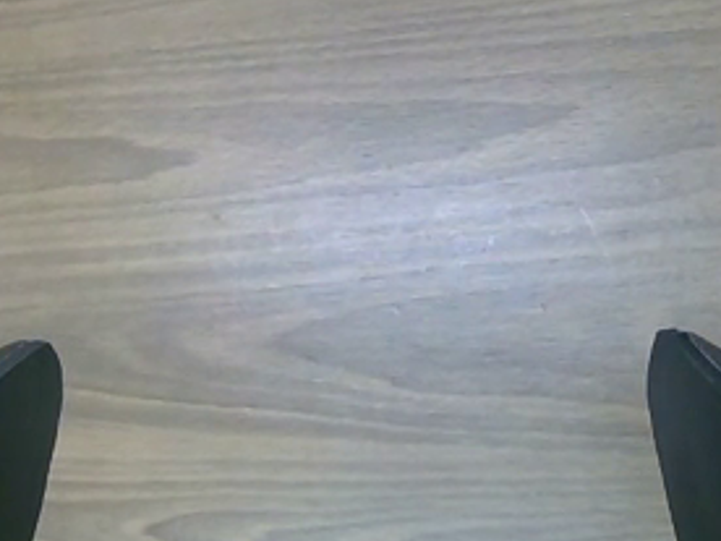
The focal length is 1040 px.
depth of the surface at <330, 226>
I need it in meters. 0.335
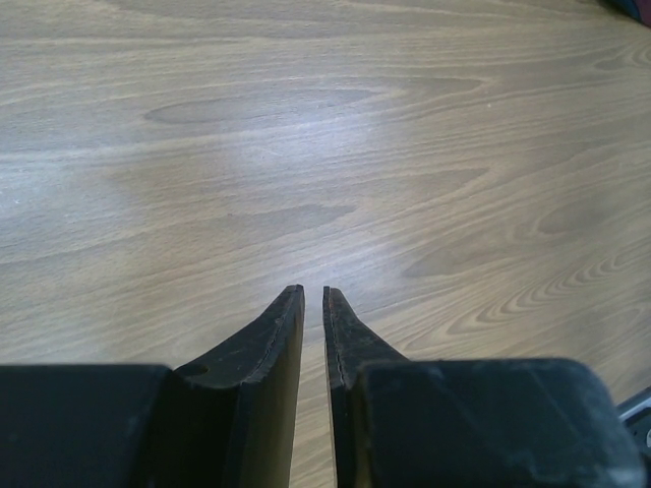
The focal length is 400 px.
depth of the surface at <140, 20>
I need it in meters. 0.226
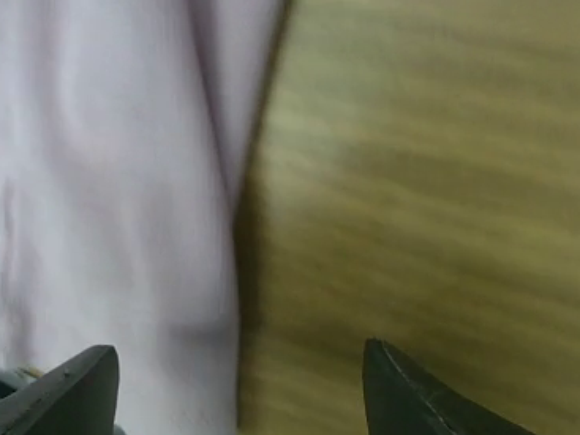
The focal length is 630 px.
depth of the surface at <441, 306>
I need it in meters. 0.149
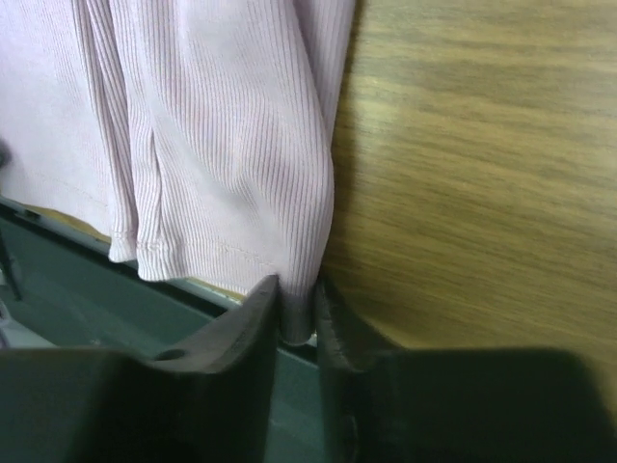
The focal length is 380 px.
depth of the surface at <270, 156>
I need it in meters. 0.119
